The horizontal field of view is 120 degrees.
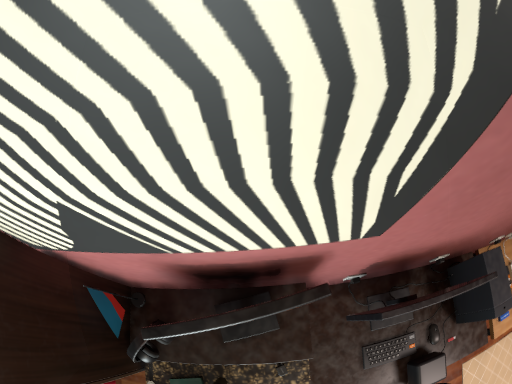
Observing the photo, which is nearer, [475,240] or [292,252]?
[292,252]

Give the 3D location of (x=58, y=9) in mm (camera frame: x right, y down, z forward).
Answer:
(-86, -79, 60)

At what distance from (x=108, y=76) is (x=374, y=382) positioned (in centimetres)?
130.1

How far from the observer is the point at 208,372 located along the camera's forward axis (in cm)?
75.7

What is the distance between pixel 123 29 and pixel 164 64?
2.7cm

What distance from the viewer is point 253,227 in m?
0.287

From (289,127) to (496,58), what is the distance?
0.494 ft

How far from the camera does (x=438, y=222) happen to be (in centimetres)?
42.3

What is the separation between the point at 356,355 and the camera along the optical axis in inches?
33.90

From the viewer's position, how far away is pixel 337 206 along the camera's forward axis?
0.826 ft

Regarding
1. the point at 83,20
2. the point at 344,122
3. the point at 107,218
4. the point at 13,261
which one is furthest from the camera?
the point at 13,261

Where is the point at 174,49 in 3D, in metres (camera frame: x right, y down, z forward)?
(-0.037, -0.064, 0.093)

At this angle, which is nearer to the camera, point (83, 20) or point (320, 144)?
point (83, 20)

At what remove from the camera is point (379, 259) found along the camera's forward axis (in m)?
0.687

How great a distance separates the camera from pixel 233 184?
19.9cm

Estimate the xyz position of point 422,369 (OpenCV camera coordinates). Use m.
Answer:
(0.730, 0.778, 0.697)

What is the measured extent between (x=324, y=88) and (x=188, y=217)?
0.190m

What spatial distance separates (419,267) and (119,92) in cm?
137.7

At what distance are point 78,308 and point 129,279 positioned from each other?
9.71 inches

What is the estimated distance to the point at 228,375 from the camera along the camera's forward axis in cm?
75.1

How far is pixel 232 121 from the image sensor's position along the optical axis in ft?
0.452

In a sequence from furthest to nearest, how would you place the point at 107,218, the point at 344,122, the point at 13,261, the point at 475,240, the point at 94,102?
the point at 475,240
the point at 13,261
the point at 107,218
the point at 344,122
the point at 94,102

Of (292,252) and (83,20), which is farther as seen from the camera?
(292,252)
